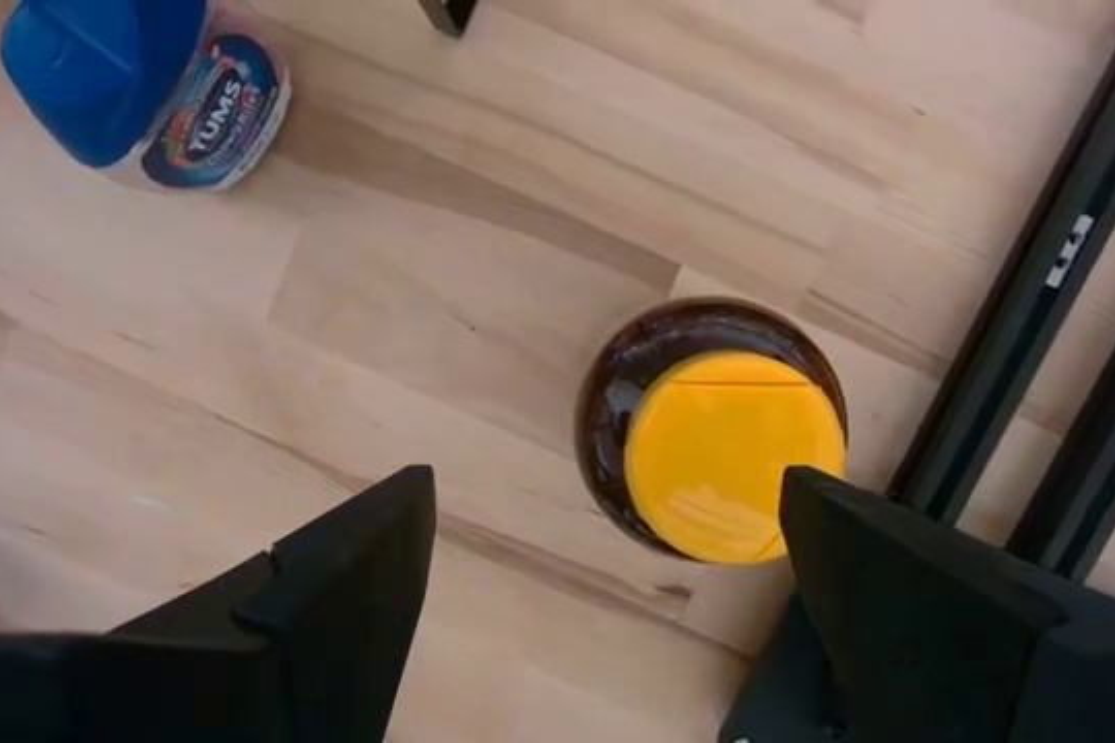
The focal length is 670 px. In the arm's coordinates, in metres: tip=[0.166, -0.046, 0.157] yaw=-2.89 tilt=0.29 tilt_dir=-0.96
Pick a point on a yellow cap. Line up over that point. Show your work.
Yellow cap: at (734, 455)
Spot straight below the gripper: (619, 442)
Gap right in the image ≈ 0.025 m
Gap up in the image ≈ -0.002 m
Image right, in the arm's axes = (cos(yaw), sin(yaw)) = (cos(-2.89), sin(-2.89)) = (-0.969, -0.249)
Image up, in the arm's axes = (-sin(yaw), cos(yaw)) = (0.249, -0.969)
Move = gap right * image right + gap up * image up = 0.025 * (-0.969, -0.249) + (-0.002) * (0.249, -0.969) = (-0.025, -0.004) m
New position = tip + move = (0.166, -0.046) + (-0.025, -0.004) = (0.141, -0.050) m
Distance to move = sqrt((-0.025)^2 + (-0.004)^2) = 0.025 m
Lined up before moving (within 0.02 m)? 0.025 >= 0.02, so no
